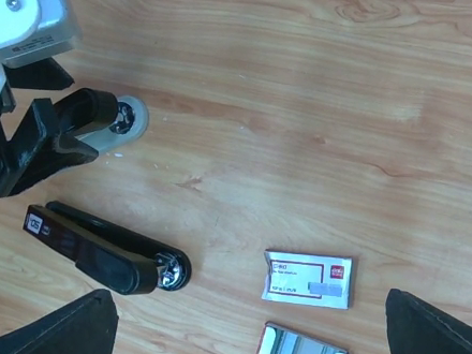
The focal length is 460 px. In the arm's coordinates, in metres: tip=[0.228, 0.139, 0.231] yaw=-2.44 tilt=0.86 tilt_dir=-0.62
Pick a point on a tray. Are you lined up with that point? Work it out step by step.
Tray: at (264, 347)
Spot straight below the gripper: (323, 252)
Offset right in the picture ≈ -0.046 m
Offset up in the picture ≈ -0.076 m
Picture right, in the arm's axes = (cos(yaw), sin(yaw)) = (cos(-2.44), sin(-2.44)) = (-0.764, -0.645)
Picture up, in the arm's axes = (-sin(yaw), cos(yaw)) = (0.645, -0.764)
Move = offset right · picture right + offset up · picture up = -0.046 · (-0.764, -0.645) + (-0.076) · (0.645, -0.764) = (-0.014, 0.088) m
Target = tip + move = (0.228, 0.139) + (-0.014, 0.088) = (0.214, 0.227) m
Length of the move = √((-0.014)² + 0.088²) = 0.089 m
Lined up (within 0.02 m)? 0.089 ≥ 0.02, so no
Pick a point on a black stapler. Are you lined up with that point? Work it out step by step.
Black stapler: at (106, 252)
Spot straight below the gripper: (323, 252)
Offset right in the picture ≈ -0.153 m
Offset up in the picture ≈ 0.002 m
Picture right, in the arm's axes = (cos(yaw), sin(yaw)) = (cos(-2.44), sin(-2.44)) = (-0.764, -0.645)
Picture up, in the arm's axes = (-sin(yaw), cos(yaw)) = (0.645, -0.764)
Move = offset right · picture right + offset up · picture up = -0.153 · (-0.764, -0.645) + 0.002 · (0.645, -0.764) = (0.118, 0.097) m
Target = tip + move = (0.228, 0.139) + (0.118, 0.097) = (0.346, 0.236) m
Length of the move = √(0.118² + 0.097²) = 0.153 m
Lined up (within 0.02 m)? 0.153 ≥ 0.02, so no
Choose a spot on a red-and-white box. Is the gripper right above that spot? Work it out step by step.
Red-and-white box: at (307, 279)
Spot straight below the gripper: (323, 252)
Offset right in the picture ≈ -0.011 m
Offset up in the picture ≈ -0.019 m
Picture right, in the arm's axes = (cos(yaw), sin(yaw)) = (cos(-2.44), sin(-2.44)) = (-0.764, -0.645)
Picture up, in the arm's axes = (-sin(yaw), cos(yaw)) = (0.645, -0.764)
Move = offset right · picture right + offset up · picture up = -0.011 · (-0.764, -0.645) + (-0.019) · (0.645, -0.764) = (-0.004, 0.022) m
Target = tip + move = (0.228, 0.139) + (-0.004, 0.022) = (0.224, 0.161) m
Length of the move = √((-0.004)² + 0.022²) = 0.022 m
Lined up (within 0.02 m)? 0.022 ≥ 0.02, so no
